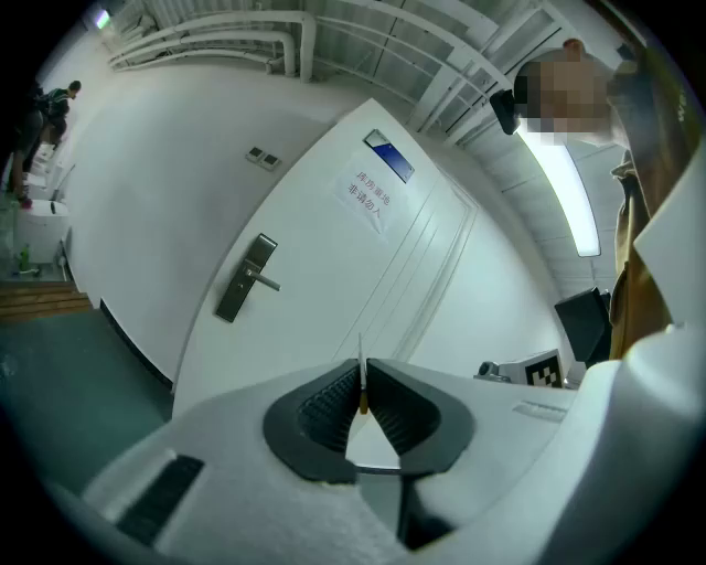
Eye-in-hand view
Between the spot at pixel x=295, y=249 and the paper notice located at x=367, y=196, how far is it? approximately 38.2 cm
The spot at pixel x=506, y=237 — depth? approximately 108.0 cm
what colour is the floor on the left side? dark green
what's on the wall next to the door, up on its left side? a pair of small switch panels is on the wall next to the door.
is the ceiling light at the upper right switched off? no, it's lit
From the camera's point of view, is the paper notice located at x=367, y=196 or the spot at pixel x=371, y=309 farther away? the spot at pixel x=371, y=309
